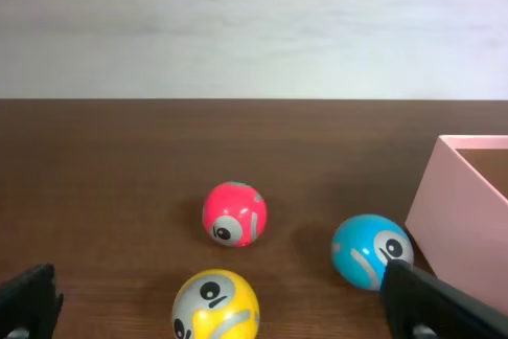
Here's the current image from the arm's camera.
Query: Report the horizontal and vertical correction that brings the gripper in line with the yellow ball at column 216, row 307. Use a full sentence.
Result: The lateral and vertical move bringing the gripper in line with the yellow ball at column 216, row 307 is 0.4 cm left and 9.6 cm down.
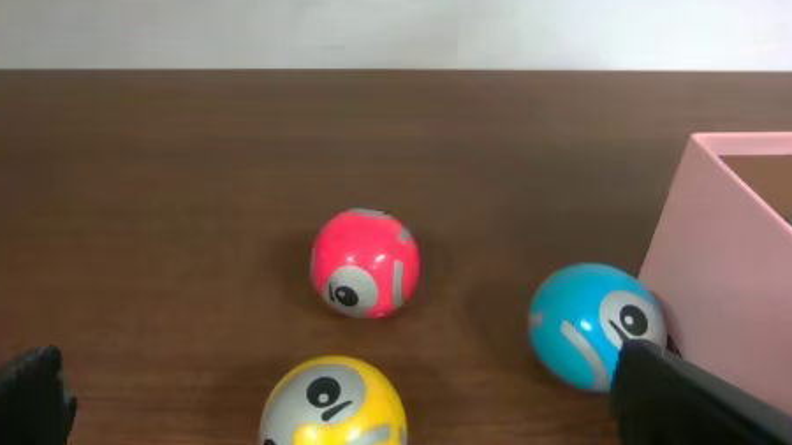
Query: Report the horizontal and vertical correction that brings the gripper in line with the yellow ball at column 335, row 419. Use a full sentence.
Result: The lateral and vertical move bringing the gripper in line with the yellow ball at column 335, row 419 is 0.4 cm left and 9.6 cm down.
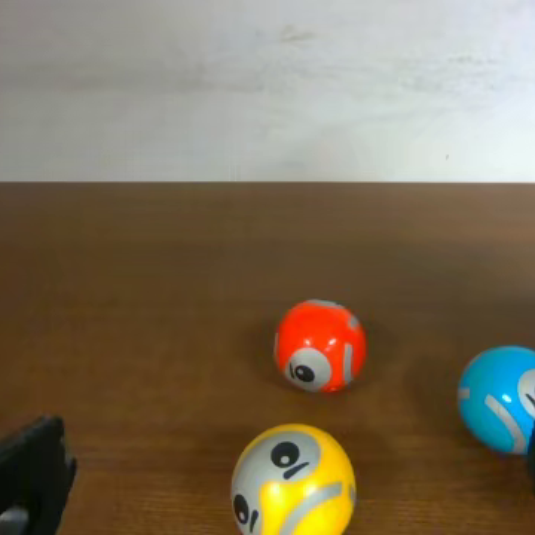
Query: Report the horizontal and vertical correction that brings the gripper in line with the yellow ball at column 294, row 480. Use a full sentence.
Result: The lateral and vertical move bringing the gripper in line with the yellow ball at column 294, row 480 is 0.4 cm left and 9.7 cm down.
